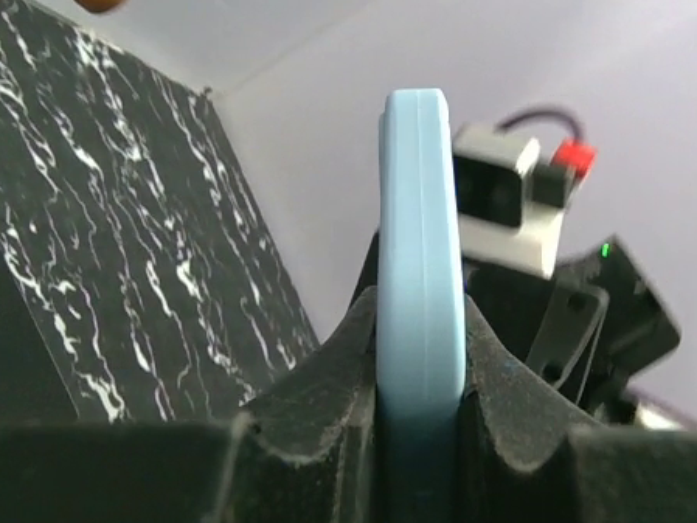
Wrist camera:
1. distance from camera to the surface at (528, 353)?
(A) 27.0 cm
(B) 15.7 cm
(A)
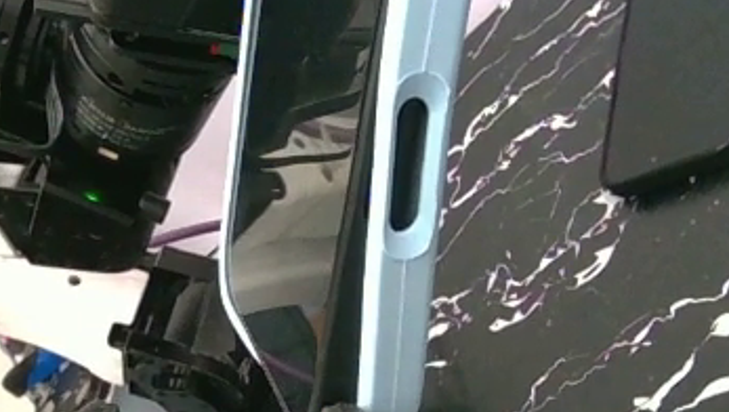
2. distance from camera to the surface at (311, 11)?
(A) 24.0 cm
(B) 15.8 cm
(B)
